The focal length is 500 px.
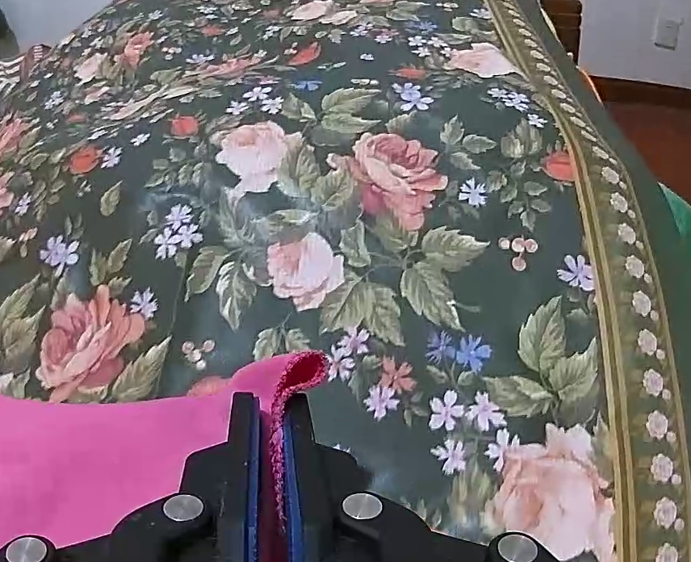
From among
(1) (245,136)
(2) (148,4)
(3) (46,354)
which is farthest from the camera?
(2) (148,4)

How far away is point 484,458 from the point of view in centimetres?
16.8

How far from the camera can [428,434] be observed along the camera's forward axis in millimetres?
175

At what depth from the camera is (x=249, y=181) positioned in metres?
0.235

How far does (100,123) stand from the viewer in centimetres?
32.2

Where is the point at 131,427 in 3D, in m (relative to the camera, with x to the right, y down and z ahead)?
(-0.068, 0.048, 0.145)

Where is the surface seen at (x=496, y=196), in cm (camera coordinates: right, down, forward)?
(7.5, -4.1, 23.5)

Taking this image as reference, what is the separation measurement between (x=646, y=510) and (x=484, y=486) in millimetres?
69

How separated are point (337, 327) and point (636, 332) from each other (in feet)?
0.440

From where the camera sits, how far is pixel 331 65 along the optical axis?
31.2 cm

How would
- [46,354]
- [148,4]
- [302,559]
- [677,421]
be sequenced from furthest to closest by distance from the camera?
1. [148,4]
2. [46,354]
3. [677,421]
4. [302,559]

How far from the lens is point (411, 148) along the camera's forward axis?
0.251m

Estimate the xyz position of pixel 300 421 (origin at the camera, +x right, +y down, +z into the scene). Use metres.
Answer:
(-0.009, 0.030, 0.104)

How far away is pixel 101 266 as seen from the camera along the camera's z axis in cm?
22.2

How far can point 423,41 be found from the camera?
34.0 centimetres

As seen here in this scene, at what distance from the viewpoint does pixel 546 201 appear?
0.233 meters

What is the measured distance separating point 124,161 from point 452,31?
0.867ft

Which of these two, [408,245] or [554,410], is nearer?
[554,410]

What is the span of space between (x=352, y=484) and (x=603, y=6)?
1.597 m

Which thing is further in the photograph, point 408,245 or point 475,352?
point 408,245

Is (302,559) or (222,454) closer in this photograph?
(302,559)

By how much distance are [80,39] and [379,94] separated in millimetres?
466

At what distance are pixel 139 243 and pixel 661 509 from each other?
25.5 cm
